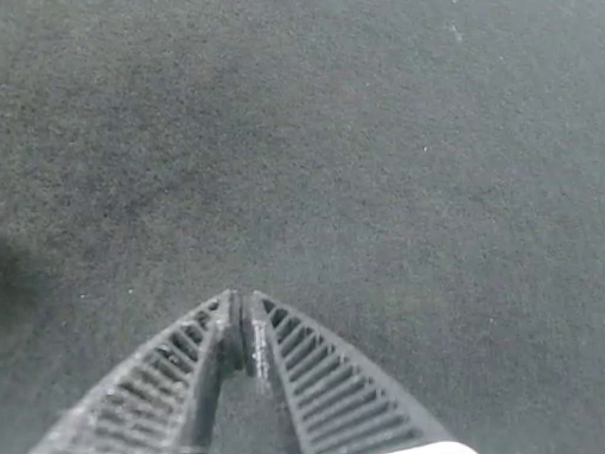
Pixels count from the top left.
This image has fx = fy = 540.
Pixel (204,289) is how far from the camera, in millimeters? Approximately 193 millimeters
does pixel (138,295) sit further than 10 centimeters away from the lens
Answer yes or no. Yes
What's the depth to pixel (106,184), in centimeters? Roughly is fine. Approximately 20 centimeters
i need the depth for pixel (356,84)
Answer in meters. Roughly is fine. Approximately 0.26 meters
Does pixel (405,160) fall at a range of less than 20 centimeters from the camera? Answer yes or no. No
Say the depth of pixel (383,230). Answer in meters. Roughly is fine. Approximately 0.22 meters
